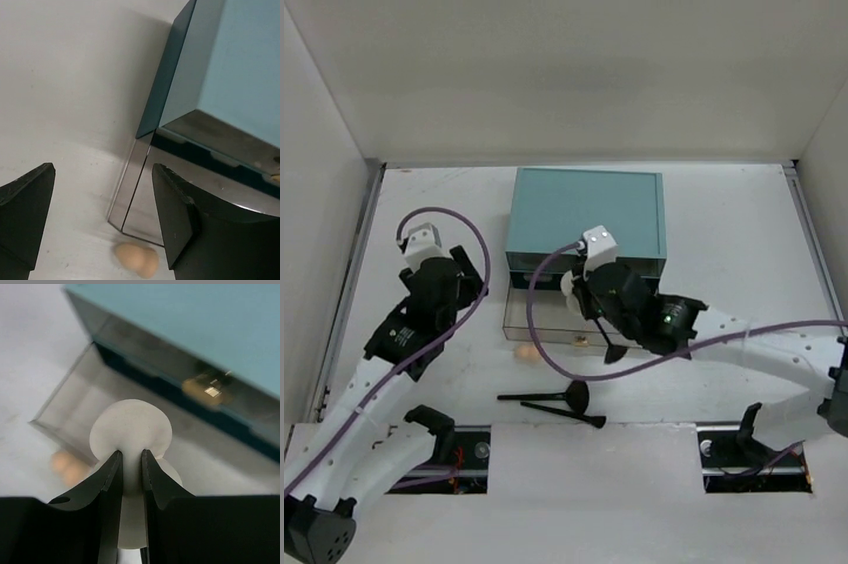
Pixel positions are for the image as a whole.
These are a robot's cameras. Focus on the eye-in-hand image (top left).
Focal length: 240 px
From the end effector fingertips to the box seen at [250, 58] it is 20.4 centimetres.
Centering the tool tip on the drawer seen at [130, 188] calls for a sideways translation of 2.7 centimetres right.
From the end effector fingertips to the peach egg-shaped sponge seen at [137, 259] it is 21.3 centimetres.
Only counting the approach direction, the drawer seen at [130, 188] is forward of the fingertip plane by 9.0 centimetres.
